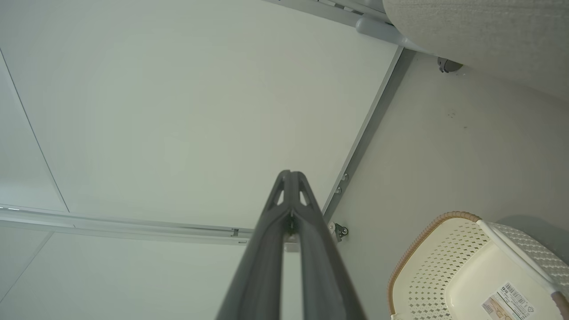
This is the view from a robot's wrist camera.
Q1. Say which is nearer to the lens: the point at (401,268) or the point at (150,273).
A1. the point at (401,268)

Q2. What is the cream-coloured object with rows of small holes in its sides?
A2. A basket

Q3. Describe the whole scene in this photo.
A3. The grey jaws of a gripper reach up from the bottom edge, in front of large white panels with metal frames. A pale, perforated container with a label inside sits on a light grey floor in the lower right. Part of a light grey, rounded surface shows in the upper right corner.

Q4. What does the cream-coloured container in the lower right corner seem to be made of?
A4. Plastic

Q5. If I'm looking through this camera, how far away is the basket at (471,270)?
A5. 17.1 inches

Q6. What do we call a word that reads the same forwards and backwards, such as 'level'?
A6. A word that reads the same in both directions is called a palindrome.

